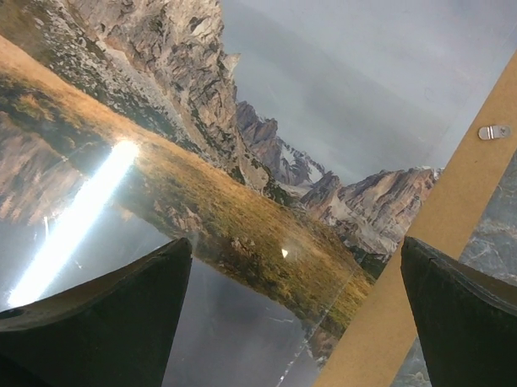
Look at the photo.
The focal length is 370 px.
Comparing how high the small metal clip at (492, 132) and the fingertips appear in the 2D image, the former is higher.
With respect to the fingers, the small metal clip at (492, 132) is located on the right.
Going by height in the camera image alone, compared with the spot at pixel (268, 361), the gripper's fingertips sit higher.
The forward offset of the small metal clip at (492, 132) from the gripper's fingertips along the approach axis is 9.0 cm.
